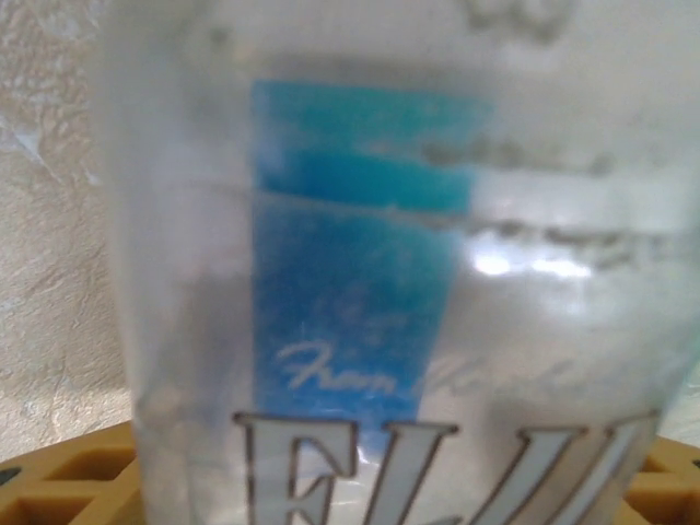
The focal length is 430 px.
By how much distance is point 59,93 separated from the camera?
0.069 metres

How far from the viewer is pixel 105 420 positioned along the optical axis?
107mm

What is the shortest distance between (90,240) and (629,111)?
103 millimetres

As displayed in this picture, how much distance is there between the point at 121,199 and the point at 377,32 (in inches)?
2.11

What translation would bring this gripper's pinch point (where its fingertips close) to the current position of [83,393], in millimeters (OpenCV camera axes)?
(-64, -2, 9)

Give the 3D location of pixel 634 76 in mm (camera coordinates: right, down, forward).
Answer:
(50, -32, 73)

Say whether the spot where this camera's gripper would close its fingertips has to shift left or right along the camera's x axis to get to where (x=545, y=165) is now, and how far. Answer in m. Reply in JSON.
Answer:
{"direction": "right", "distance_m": 0.036}

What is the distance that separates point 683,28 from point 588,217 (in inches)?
1.32

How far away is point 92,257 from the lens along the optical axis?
8.4 cm

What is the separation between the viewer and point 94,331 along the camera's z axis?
9.3 cm

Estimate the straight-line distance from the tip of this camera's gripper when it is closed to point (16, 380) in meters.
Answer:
0.078

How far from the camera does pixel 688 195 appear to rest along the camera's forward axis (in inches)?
3.35

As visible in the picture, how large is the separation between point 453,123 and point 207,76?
4.1 cm

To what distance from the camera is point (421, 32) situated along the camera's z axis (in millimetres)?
67

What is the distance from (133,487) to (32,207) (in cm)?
5.4

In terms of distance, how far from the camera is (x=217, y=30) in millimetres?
65

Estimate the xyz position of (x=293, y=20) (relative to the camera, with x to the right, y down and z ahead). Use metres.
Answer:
(-0.008, -0.036, 0.064)

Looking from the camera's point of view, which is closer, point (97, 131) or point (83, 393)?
point (97, 131)

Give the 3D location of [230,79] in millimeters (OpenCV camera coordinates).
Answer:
(-18, -29, 67)

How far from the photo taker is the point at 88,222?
80 millimetres

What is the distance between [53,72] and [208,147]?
0.027 metres

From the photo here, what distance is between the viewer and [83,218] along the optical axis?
8.0 cm

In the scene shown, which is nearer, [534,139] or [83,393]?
[534,139]

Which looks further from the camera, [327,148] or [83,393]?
[83,393]
